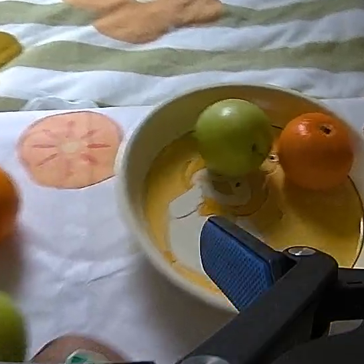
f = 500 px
Q: Which is further into the scene, point (62, 83) or the white fruit-print cloth at (67, 238)?
A: point (62, 83)
Q: Which one is less deep in the scene, the brown fruit at (73, 351) or point (1, 265)?
A: the brown fruit at (73, 351)
Q: How much larger is the depth of the flowered quilt at (0, 10) than that of the green apple at (234, 137)? Give it in centimetres.
A: 46.6 cm
